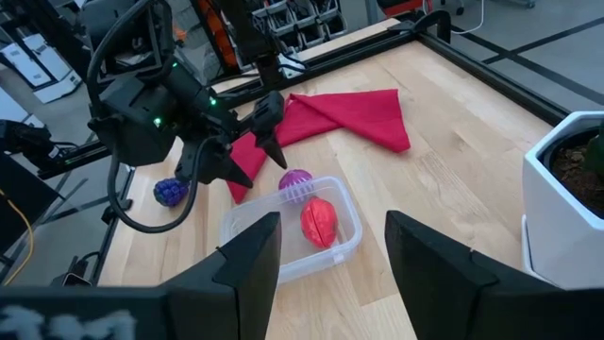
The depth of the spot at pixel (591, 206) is 23 centimetres.
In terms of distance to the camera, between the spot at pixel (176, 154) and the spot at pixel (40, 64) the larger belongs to the spot at pixel (40, 64).
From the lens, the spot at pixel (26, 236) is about 216 centimetres away.
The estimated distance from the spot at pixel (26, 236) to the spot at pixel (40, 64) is 271 centimetres.
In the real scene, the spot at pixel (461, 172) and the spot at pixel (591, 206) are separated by 20 centimetres, point to point.
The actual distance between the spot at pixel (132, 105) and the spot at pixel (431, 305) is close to 30 centimetres.
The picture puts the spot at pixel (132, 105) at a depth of 28 centimetres.
